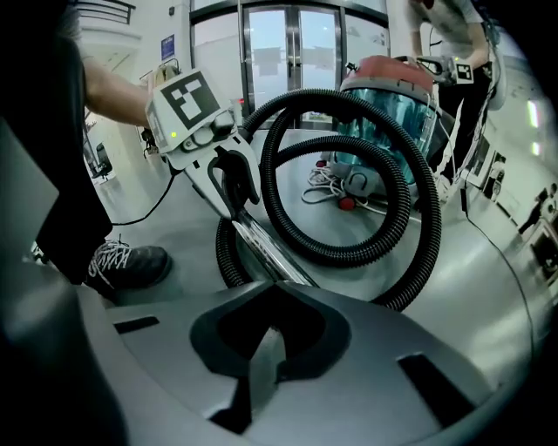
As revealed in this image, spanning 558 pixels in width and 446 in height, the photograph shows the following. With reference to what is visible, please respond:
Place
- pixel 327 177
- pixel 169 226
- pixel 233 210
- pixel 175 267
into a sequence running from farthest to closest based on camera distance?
pixel 327 177, pixel 169 226, pixel 175 267, pixel 233 210

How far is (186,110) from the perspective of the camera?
0.104 m

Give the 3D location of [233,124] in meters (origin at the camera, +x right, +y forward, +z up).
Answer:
(-0.054, 0.144, 0.121)

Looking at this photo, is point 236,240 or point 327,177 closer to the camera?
point 236,240

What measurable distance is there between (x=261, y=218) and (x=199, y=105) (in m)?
0.274

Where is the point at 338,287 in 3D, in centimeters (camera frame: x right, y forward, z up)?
(11.0, 20.3, -12.0)

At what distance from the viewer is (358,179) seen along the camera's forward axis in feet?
1.001

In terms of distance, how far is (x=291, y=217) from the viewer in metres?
0.347

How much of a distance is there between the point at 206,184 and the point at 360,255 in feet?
0.828

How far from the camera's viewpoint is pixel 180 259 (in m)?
0.252

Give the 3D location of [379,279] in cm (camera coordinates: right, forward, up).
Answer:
(20.0, 20.2, -11.7)

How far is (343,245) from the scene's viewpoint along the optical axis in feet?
0.887

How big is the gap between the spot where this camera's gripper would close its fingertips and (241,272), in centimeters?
12.6

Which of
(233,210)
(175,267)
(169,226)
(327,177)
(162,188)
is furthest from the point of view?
(162,188)

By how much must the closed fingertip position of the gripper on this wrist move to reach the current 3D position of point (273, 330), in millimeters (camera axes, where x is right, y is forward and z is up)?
(4, 52, -111)

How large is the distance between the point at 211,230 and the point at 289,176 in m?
0.376

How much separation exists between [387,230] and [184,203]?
1.856ft

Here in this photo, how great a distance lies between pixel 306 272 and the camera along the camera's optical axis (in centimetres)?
23.0

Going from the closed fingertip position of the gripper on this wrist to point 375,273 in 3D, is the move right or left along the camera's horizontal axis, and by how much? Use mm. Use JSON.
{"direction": "right", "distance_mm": 202}

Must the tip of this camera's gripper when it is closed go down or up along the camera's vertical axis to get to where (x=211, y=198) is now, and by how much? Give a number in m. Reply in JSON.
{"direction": "up", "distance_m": 0.080}

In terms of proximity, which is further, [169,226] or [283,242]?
[169,226]

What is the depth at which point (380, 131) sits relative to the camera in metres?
0.253

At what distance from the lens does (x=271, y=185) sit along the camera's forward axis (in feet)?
0.883

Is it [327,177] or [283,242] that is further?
[327,177]

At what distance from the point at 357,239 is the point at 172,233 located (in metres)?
0.479

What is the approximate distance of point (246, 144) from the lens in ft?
0.632

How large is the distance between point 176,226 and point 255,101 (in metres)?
2.669
